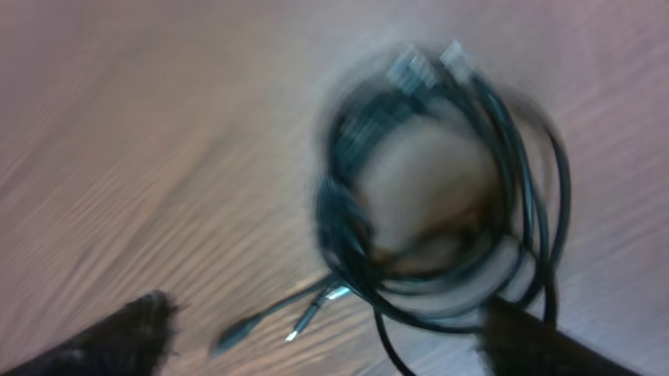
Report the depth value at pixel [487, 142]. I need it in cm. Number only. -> 20.0
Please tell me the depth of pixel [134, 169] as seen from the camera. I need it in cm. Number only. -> 26.4
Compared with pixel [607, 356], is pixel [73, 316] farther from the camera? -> yes
